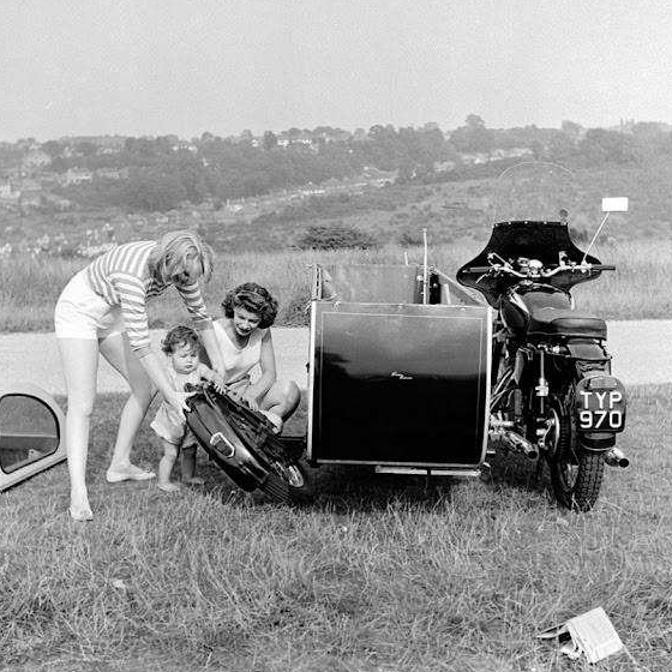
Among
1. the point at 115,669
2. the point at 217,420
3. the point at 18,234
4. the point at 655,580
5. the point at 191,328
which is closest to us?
the point at 115,669

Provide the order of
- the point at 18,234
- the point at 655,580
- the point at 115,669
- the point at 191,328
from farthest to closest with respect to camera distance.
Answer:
the point at 18,234 > the point at 191,328 > the point at 655,580 > the point at 115,669

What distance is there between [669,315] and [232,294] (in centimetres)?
808

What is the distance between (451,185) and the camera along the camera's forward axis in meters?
23.0

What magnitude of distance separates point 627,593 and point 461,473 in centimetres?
90

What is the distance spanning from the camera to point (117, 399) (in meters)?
7.15

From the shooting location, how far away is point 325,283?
570 centimetres

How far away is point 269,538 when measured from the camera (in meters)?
3.89

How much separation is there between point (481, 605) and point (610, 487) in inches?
70.7

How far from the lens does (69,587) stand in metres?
3.39

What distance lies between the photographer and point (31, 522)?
420 cm

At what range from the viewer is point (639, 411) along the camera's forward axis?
6631mm

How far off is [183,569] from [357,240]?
15369mm

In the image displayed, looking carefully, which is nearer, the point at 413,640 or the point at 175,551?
the point at 413,640

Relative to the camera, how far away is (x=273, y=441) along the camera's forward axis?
4.34 m

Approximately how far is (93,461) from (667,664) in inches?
144

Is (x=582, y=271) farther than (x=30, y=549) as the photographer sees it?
Yes

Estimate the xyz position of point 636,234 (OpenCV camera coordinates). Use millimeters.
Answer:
(6061, -2043, 17730)

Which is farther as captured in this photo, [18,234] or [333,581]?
[18,234]

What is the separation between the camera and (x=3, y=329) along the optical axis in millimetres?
11234

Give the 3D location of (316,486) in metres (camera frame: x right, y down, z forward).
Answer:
(-0.11, 0.83, 4.84)

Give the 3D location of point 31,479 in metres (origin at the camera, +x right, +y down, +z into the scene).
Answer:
(-1.76, 0.83, 5.03)

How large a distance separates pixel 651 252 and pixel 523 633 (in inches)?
451
